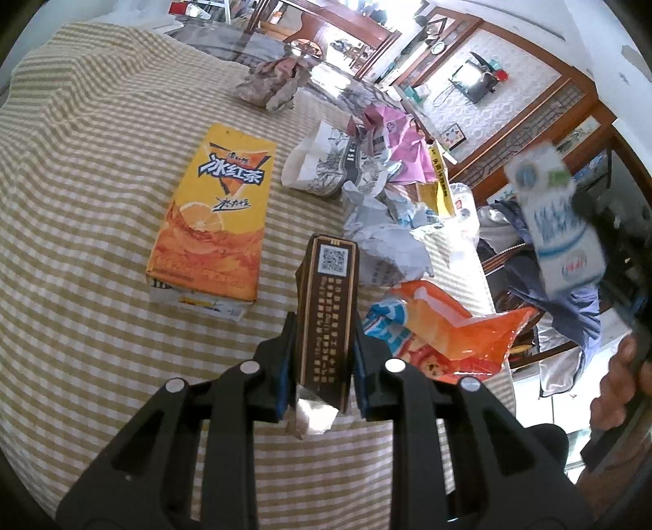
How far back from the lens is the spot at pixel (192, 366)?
About 4.5 in.
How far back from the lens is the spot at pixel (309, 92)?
About 13.9 in.
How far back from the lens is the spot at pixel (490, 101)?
About 81.4 in.
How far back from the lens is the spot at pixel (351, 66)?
About 147.9 in.
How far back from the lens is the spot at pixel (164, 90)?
About 7.4 in.
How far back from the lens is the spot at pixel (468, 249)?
About 15.1 in.
